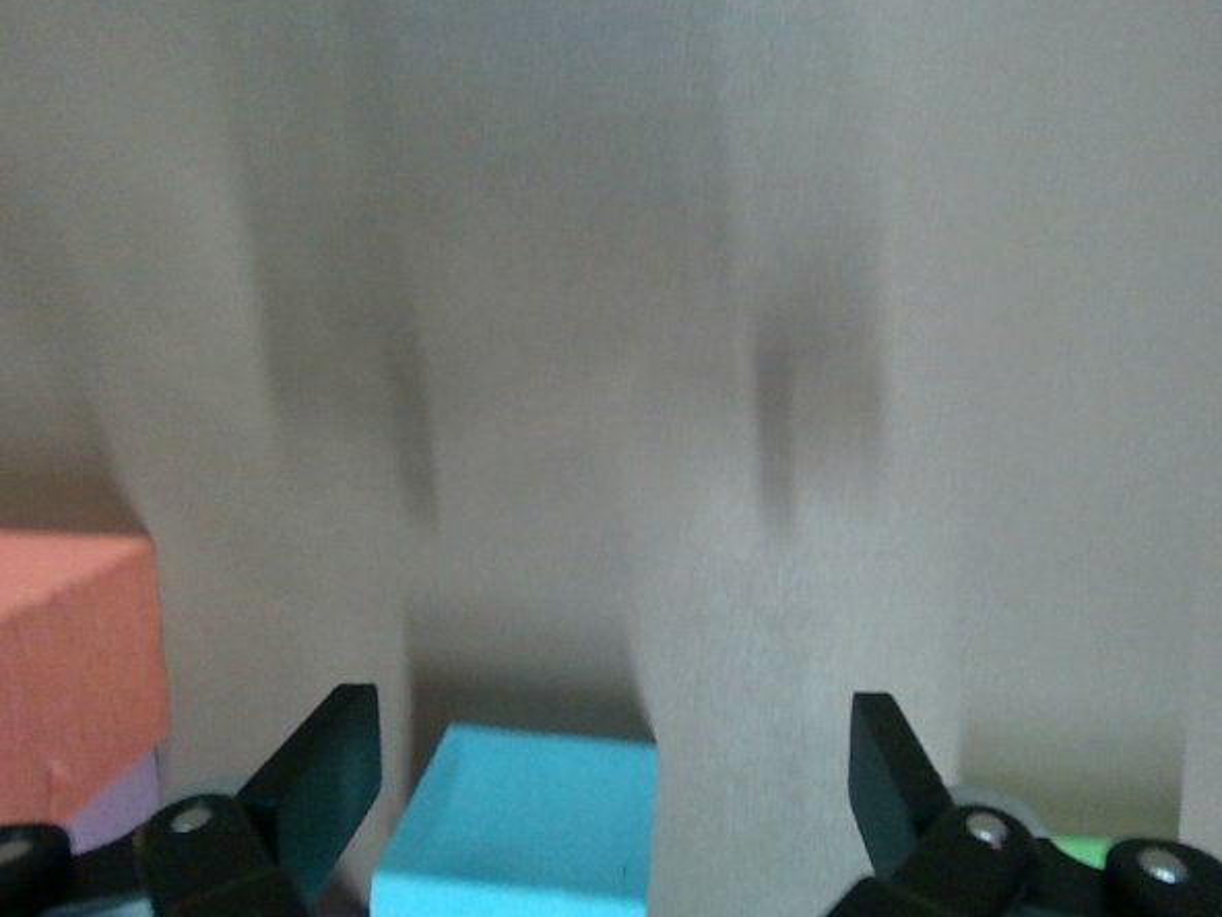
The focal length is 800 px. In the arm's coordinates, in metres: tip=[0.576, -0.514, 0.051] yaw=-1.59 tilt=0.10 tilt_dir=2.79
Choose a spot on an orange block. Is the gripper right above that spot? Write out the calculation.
Orange block: pixel (75, 651)
Spot straight below the gripper: (636, 617)
Gap right in the image ≈ -0.138 m
Gap up in the image ≈ 0.003 m
Image right, in the arm's axes = (cos(yaw), sin(yaw)) = (cos(-1.59), sin(-1.59)) = (-0.019, -1.000)
Image up, in the arm's axes = (-sin(yaw), cos(yaw)) = (1.000, -0.019)
Move = gap right × image right + gap up × image up = -0.138 × (-0.019, -1.000) + 0.003 × (1.000, -0.019) = (0.006, 0.138) m
Target = tip + move = (0.576, -0.514) + (0.006, 0.138) = (0.582, -0.376) m
Length of the move = √(0.006² + 0.138²) = 0.138 m
Lined up (within 0.02 m)? 0.138 ≥ 0.02, so no
